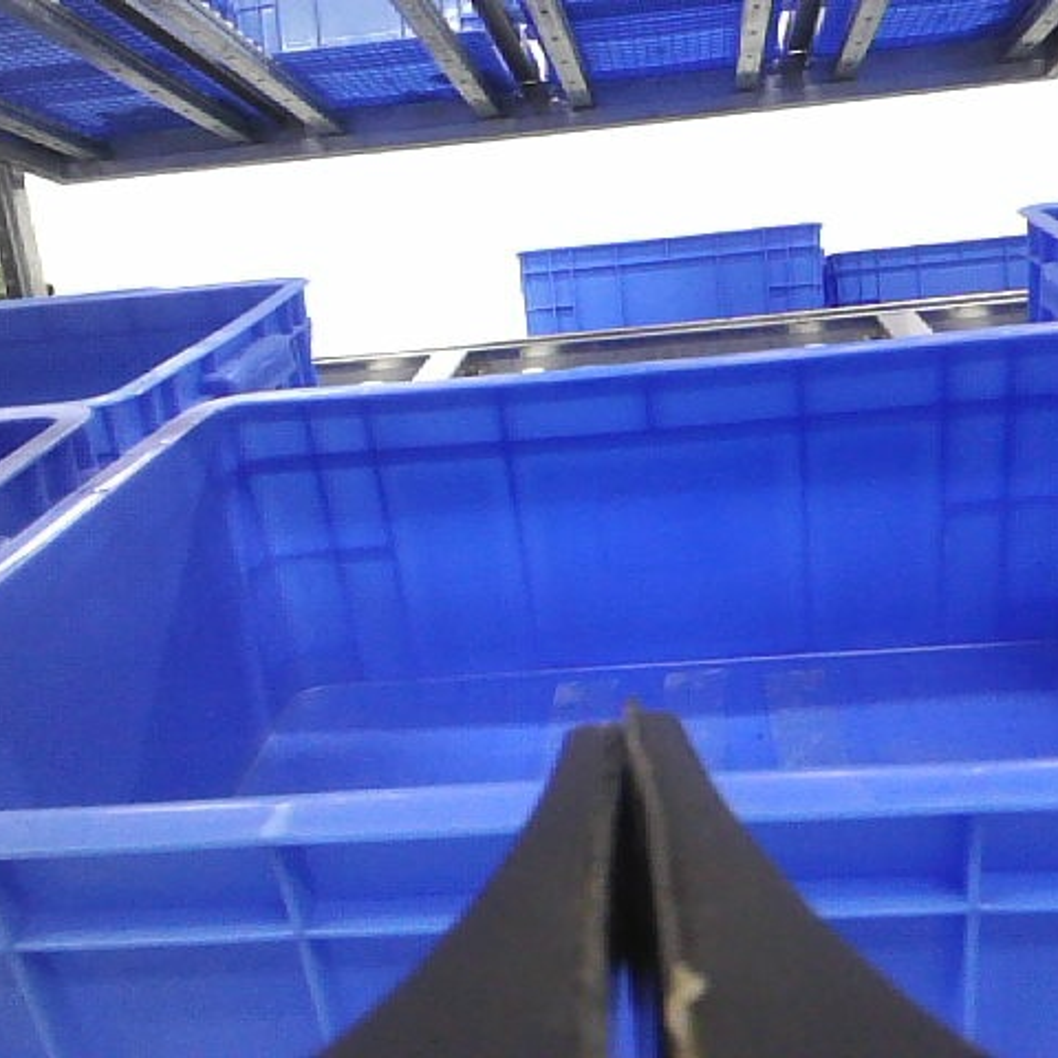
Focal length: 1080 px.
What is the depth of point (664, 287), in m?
1.541
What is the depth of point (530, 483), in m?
0.522
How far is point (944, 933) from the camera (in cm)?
22.5
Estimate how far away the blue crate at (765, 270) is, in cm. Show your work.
Actual size ≈ 42.0 cm
Opposite edges: (525, 294), (822, 265)
Apparent size = √((822 − 525)² + (294 − 265)²) = 298 px
Depth = focal length × actual size / apparent size = 1080 × 42.0 / 298 = 152.2 cm
